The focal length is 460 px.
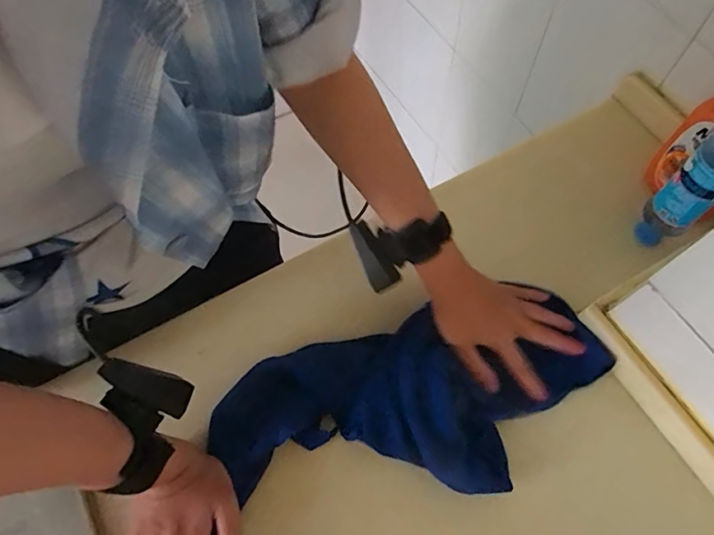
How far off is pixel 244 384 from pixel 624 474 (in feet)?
1.21

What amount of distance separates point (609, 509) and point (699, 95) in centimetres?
46.9

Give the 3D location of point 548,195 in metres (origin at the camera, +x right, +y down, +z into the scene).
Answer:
(0.303, -0.114, 0.705)

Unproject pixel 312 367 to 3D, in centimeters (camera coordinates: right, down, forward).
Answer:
(-4.0, 9.2, 42.7)

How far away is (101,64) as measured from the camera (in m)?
0.16

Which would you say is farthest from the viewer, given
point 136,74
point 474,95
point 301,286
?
point 474,95

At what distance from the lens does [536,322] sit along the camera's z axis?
44.0cm

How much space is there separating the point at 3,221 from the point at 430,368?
0.32 metres

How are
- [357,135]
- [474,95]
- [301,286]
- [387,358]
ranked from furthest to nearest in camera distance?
[474,95]
[301,286]
[387,358]
[357,135]

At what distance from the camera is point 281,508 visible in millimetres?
417

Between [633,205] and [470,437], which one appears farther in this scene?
[633,205]

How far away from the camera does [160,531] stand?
383 millimetres

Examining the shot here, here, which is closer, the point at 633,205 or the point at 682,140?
the point at 682,140

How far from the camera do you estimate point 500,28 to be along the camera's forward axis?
798mm

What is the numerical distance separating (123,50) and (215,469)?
35.2 centimetres

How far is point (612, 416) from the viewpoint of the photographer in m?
0.43

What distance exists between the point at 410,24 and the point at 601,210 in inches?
24.96

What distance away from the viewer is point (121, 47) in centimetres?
15.9

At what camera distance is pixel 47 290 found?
14.79 inches

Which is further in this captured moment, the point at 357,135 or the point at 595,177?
the point at 595,177

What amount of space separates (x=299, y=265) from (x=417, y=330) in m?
0.15

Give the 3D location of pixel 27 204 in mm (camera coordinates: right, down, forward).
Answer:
(-171, -33, 257)

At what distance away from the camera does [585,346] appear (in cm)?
44.0
